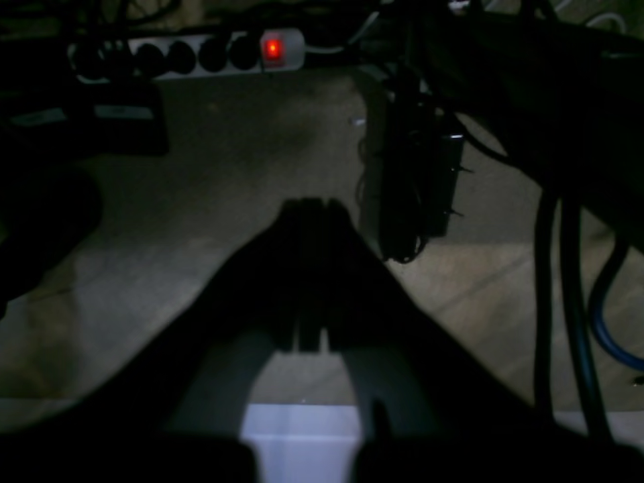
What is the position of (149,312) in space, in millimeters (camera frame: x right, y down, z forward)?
(-227, 93, 466)

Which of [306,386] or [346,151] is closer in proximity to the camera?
[346,151]

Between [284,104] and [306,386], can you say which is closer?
[284,104]

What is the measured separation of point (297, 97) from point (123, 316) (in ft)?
1.178

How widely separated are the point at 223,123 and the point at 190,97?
0.036 m

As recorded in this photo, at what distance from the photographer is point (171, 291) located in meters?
0.447

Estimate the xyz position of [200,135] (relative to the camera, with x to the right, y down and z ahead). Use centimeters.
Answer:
(-11.7, -10.2, 34.5)

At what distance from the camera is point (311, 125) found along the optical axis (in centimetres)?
34.3

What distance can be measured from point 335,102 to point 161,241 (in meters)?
0.244

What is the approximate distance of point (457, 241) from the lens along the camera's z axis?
40.7 centimetres

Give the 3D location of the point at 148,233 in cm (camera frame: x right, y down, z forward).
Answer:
(-19.6, -0.9, 40.2)

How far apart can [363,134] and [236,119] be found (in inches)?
4.75

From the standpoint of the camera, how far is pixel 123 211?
38.7cm

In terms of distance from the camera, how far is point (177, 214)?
1.280 feet

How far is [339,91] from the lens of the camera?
32.8 cm

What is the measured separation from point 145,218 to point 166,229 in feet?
0.080

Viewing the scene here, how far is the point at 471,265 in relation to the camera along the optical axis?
425mm

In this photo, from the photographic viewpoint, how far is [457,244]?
40.9 cm

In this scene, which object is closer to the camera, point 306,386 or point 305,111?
point 305,111

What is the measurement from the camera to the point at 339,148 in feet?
1.162

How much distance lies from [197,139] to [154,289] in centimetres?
20.7
